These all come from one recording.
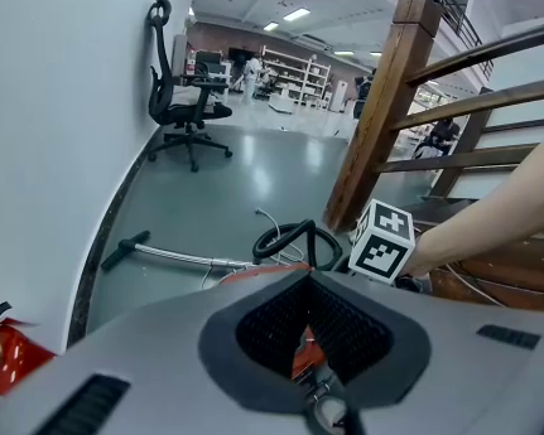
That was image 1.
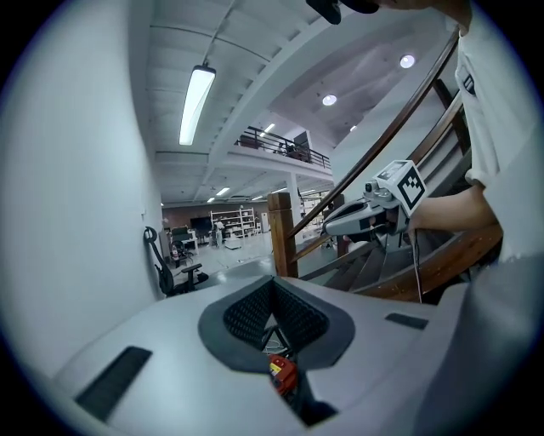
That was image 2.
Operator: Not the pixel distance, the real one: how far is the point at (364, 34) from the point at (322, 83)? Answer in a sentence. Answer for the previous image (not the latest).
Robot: A string stretched from the point at (364, 34) to the point at (322, 83) would measure 1.76 m.
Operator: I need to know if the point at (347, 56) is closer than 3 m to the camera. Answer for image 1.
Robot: No
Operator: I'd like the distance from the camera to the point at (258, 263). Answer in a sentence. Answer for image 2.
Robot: Relative to the camera, the point at (258, 263) sits at a depth of 3.06 m.
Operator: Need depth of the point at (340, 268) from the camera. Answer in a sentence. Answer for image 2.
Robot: The camera sees the point at (340, 268) at a depth of 1.84 m.
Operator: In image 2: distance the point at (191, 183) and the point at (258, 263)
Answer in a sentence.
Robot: Going straight from the point at (191, 183) to the point at (258, 263) covers 3.41 m.
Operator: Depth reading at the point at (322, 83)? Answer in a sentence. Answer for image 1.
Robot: The photo places the point at (322, 83) at a depth of 4.39 m.
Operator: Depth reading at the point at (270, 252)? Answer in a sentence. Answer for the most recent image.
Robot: The distance between the lens and the point at (270, 252) is 3.79 m.
